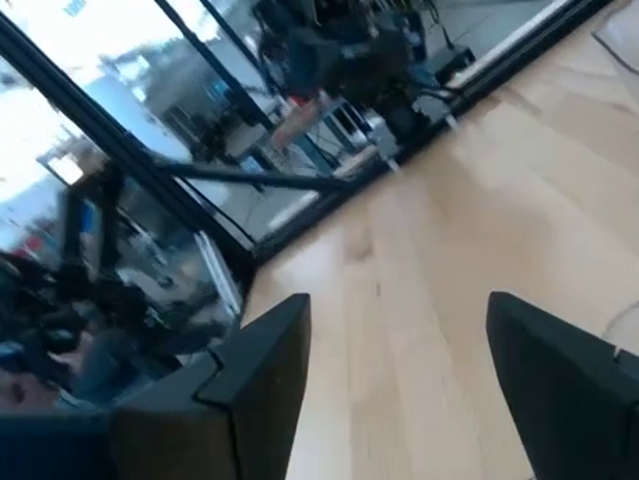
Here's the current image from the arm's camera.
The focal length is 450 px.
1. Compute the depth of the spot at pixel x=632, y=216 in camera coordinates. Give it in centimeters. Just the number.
29.5
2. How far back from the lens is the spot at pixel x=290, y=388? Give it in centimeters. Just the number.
8.7
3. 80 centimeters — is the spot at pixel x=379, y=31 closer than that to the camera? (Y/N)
Y
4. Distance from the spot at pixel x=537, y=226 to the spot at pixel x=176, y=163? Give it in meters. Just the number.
0.550
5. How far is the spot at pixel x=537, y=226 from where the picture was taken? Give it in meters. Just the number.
0.360
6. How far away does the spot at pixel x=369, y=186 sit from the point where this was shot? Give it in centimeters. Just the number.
70.6
